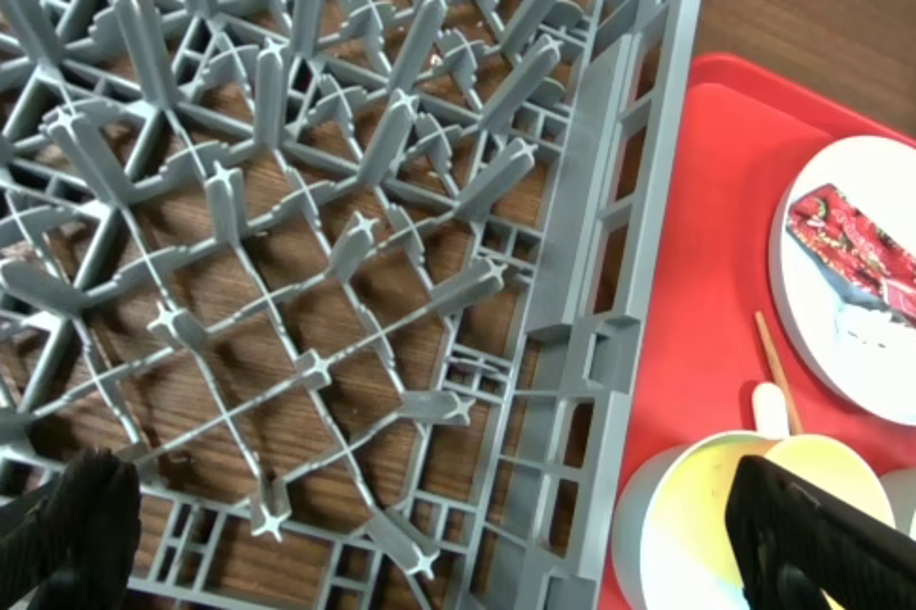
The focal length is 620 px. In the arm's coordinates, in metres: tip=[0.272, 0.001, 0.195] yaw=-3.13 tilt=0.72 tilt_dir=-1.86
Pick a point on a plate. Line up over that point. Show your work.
Plate: at (909, 384)
Where the gripper would land: (318, 437)
Offset right in the picture ≈ 0.368 m
Offset up in the picture ≈ 0.034 m
Picture right, in the arm's axes = (cos(yaw), sin(yaw)) = (cos(-3.13), sin(-3.13)) = (-1.000, -0.012)
Picture up, in the arm's axes = (-sin(yaw), cos(yaw)) = (0.012, -1.000)
Move = offset right × picture right + offset up × picture up = 0.368 × (-1.000, -0.012) + 0.034 × (0.012, -1.000) = (-0.368, -0.038) m
Goal = tip + move = (0.272, 0.001) + (-0.368, -0.038) = (-0.096, -0.037) m
Distance to move = √((-0.368)² + (-0.038)²) = 0.370 m
Lined up already (within 0.02 m)? 0.370 ≥ 0.02, so no
